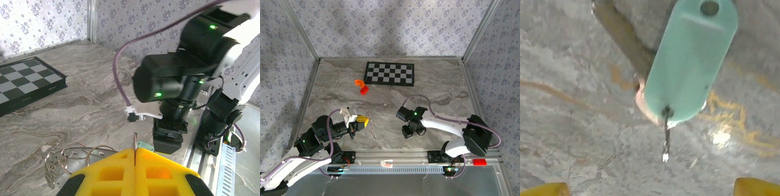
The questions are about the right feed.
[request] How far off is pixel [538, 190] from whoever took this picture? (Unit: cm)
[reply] 8.8 cm.
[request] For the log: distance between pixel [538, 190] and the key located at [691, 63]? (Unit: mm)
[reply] 61 mm or so.
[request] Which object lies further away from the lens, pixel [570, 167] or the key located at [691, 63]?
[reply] That would be pixel [570, 167].
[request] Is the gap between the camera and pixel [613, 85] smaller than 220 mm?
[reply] yes
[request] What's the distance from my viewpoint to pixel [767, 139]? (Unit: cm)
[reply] Pixel [767, 139] sits about 13.4 cm away.
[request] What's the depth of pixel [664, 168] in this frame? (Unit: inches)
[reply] Roughly 5.7 in.
